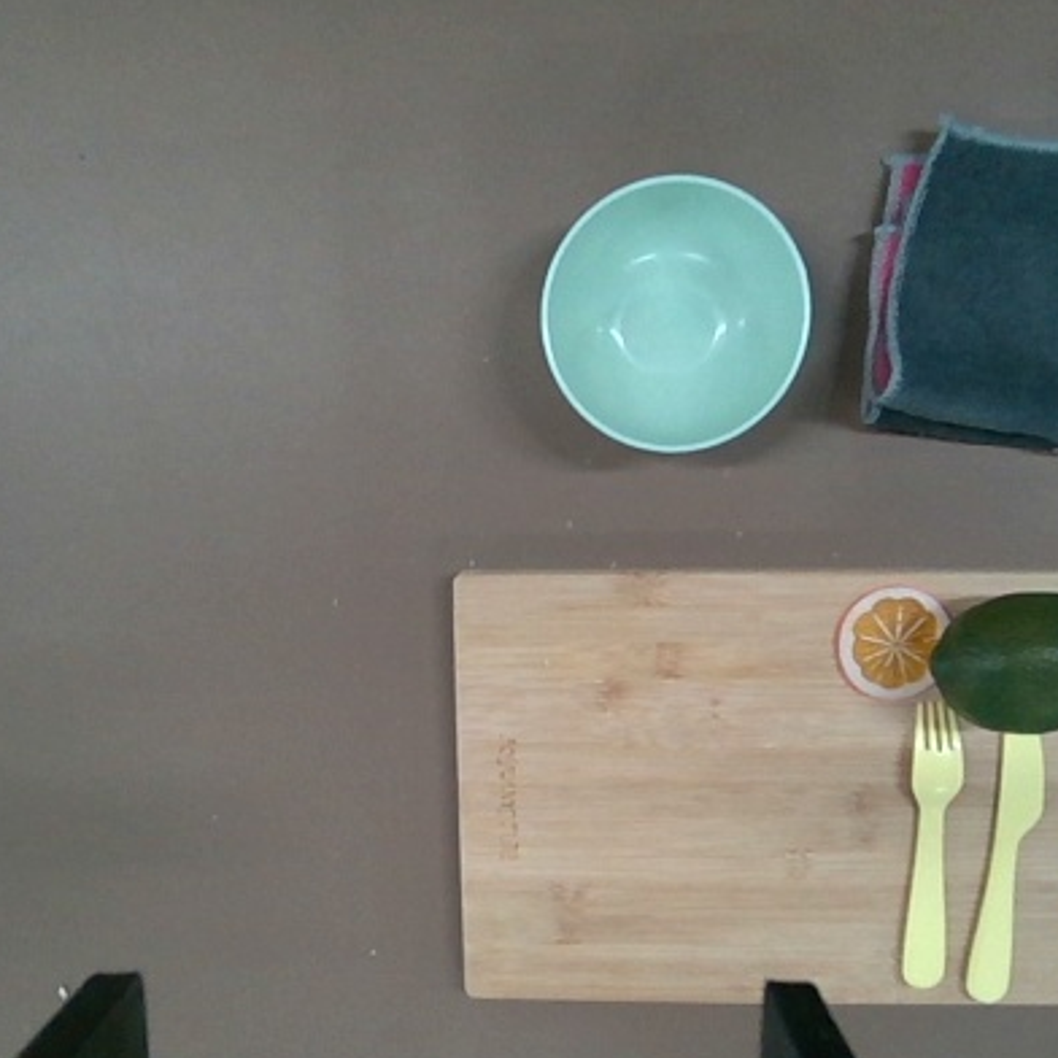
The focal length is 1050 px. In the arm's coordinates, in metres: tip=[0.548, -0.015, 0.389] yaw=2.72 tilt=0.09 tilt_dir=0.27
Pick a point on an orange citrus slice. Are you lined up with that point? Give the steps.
Orange citrus slice: at (889, 632)
Going straight down, the gripper lands at: (553, 615)
Error right in the image ≈ 0.169 m
Error up in the image ≈ -0.008 m
Image right, in the arm's axes = (cos(yaw), sin(yaw)) = (cos(2.72), sin(2.72)) = (-0.912, 0.409)
Image up, in the arm's axes = (-sin(yaw), cos(yaw)) = (-0.409, -0.912)
Move = error right × image right + error up × image up = 0.169 × (-0.912, 0.409) + (-0.008) × (-0.409, -0.912) = (-0.151, 0.076) m
Goal = tip + move = (0.548, -0.015) + (-0.151, 0.076) = (0.397, 0.061) m
Length of the move = √((-0.151)² + 0.076²) = 0.169 m
Lined up (within 0.02 m)? 0.169 ≥ 0.02, so no
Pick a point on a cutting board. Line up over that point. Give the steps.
Cutting board: at (692, 811)
Going straight down, the gripper lands at: (553, 615)
Error right in the image ≈ 0.073 m
Error up in the image ≈ -0.106 m
Image right, in the arm's axes = (cos(yaw), sin(yaw)) = (cos(2.72), sin(2.72)) = (-0.912, 0.409)
Image up, in the arm's axes = (-sin(yaw), cos(yaw)) = (-0.409, -0.912)
Move = error right × image right + error up × image up = 0.073 × (-0.912, 0.409) + (-0.106) × (-0.409, -0.912) = (-0.023, 0.127) m
Goal = tip + move = (0.548, -0.015) + (-0.023, 0.127) = (0.525, 0.112) m
Length of the move = √((-0.023)² + 0.127²) = 0.129 m
Lined up before moving (within 0.02 m)? 0.129 ≥ 0.02, so no
